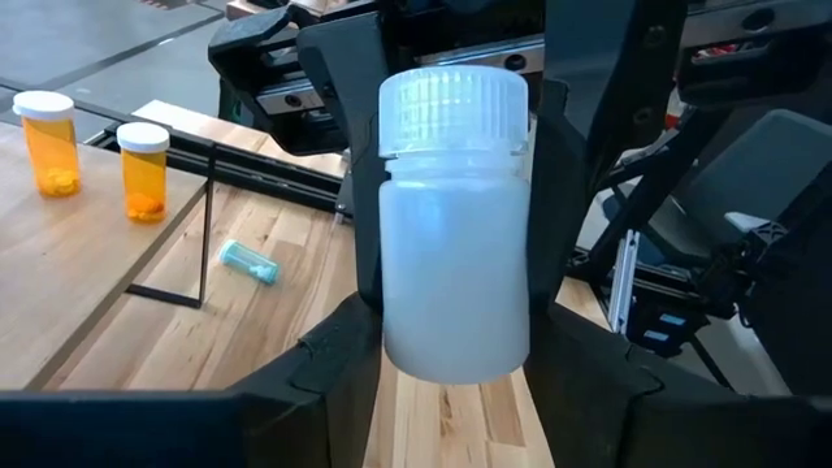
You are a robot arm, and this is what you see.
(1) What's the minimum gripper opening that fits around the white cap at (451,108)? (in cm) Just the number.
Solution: 1.6
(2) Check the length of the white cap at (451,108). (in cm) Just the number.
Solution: 3.1
